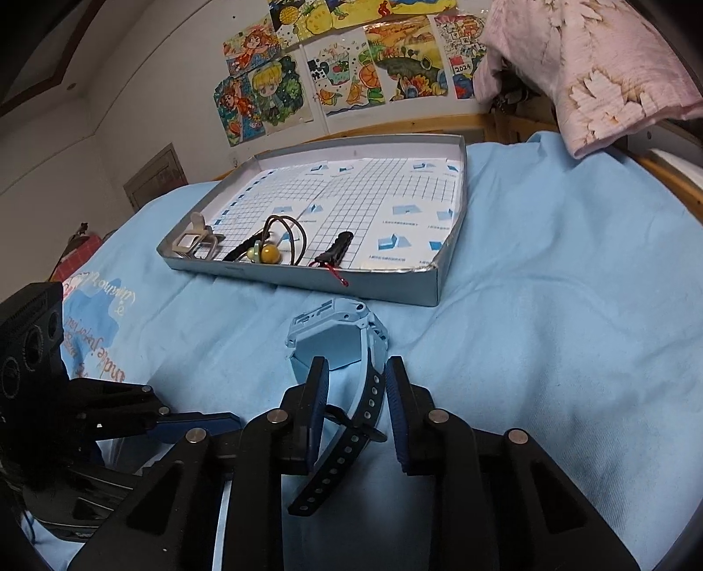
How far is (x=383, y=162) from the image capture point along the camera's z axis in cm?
32.6

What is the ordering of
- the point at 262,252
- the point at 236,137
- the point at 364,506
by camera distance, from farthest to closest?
the point at 236,137, the point at 262,252, the point at 364,506

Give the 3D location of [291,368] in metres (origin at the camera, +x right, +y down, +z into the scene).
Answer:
(-0.033, 0.037, 0.137)

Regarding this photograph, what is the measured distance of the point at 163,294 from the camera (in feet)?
0.882

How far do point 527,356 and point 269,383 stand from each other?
12.9 centimetres

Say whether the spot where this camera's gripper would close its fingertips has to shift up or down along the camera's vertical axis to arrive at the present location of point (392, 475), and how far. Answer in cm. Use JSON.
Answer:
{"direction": "down", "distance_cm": 3.1}

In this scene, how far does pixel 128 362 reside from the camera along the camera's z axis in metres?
0.191

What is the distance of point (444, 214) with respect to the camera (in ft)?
0.736

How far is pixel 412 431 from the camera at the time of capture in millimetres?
71

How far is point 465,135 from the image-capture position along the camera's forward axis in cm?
81.9

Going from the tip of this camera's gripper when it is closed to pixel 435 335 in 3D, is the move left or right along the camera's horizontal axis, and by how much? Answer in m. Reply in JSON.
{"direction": "right", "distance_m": 0.038}

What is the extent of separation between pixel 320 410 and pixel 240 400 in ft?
0.234

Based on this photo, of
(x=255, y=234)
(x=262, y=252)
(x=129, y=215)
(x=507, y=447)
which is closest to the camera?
(x=507, y=447)

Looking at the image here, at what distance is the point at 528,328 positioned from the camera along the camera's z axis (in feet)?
0.316

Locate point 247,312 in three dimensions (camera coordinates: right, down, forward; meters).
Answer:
(-0.083, 0.011, 0.200)

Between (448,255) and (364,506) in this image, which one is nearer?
(364,506)

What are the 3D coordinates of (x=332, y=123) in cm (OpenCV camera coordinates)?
(-8.8, -73.3, 97.0)

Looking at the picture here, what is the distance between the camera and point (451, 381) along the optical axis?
0.097 m

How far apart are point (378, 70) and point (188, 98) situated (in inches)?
41.60

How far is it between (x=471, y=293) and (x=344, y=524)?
0.127 m

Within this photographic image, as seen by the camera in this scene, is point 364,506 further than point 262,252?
No

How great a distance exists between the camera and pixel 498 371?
8.9cm

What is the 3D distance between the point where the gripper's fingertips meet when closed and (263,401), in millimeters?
53

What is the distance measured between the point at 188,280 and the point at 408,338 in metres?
0.261

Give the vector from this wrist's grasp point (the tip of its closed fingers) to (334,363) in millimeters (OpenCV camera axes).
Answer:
(-12, -1, 15)

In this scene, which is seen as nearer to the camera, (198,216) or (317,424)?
(317,424)

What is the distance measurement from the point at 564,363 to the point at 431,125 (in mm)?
1033
